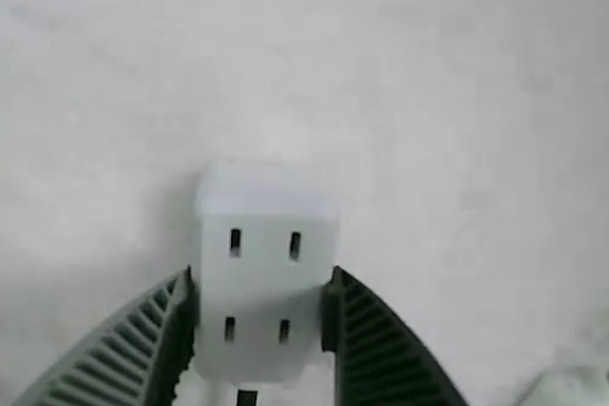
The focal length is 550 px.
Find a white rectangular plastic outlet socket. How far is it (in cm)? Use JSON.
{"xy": [264, 218], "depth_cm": 11.1}
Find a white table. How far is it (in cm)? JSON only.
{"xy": [426, 45], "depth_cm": 11.1}
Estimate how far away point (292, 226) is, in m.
0.112
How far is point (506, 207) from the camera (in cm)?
13.7
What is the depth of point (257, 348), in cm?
12.2
